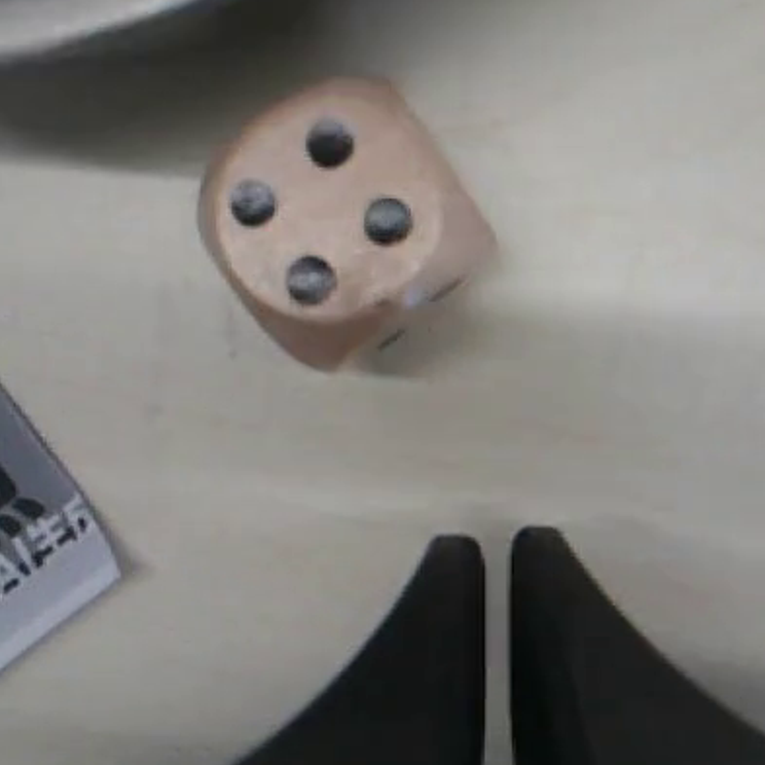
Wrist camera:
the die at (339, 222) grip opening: 3.0 centimeters
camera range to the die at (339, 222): 11.2 centimeters
